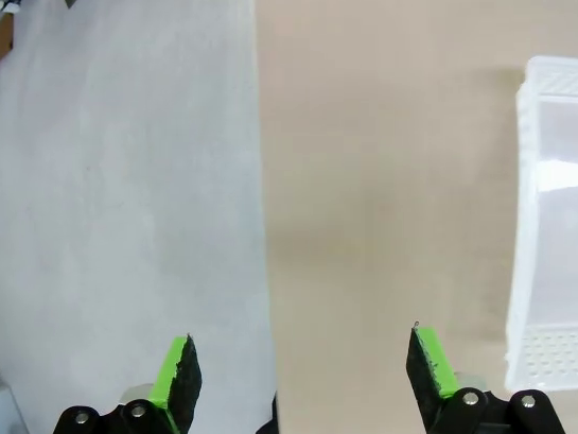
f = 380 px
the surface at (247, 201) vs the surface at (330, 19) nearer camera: The surface at (330, 19)
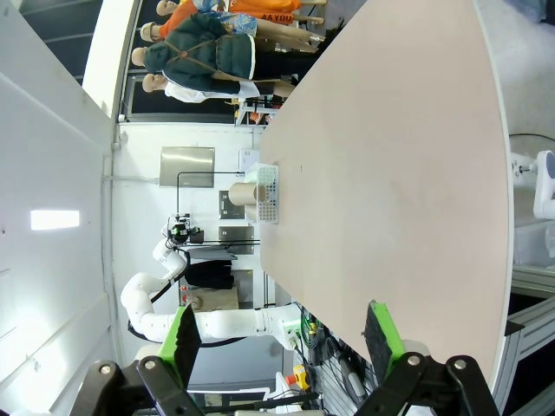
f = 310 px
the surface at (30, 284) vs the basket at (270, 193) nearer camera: The basket at (270, 193)
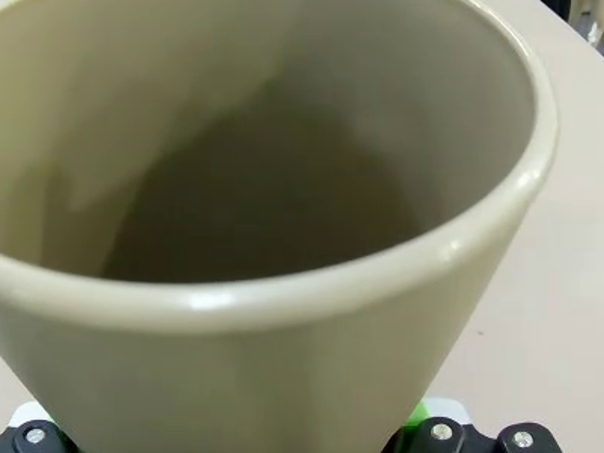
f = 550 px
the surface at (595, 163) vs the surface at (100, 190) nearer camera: The surface at (100, 190)
